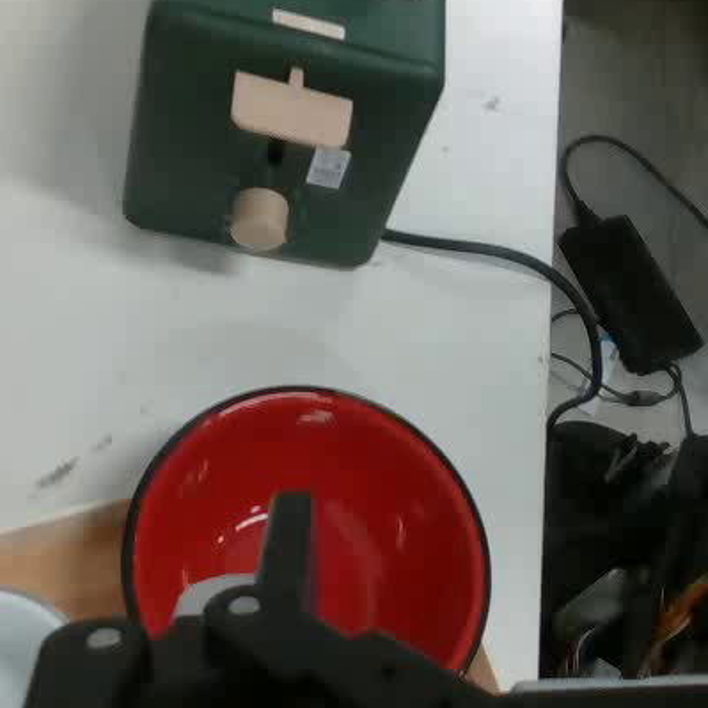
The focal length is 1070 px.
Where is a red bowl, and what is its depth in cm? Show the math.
Location: (400, 536)
Endpoints: (133, 501), (484, 540)
Apparent span = sqrt((484 - 133)**2 + (540 - 501)**2) = 353 px
Physical span ~ 15.8 cm
Distance from the camera = focal length * physical span / apparent span = 1070 * 15.8 / 353 = 47.9 cm
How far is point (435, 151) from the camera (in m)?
0.65
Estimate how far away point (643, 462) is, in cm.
104.6
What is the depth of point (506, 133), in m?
0.67
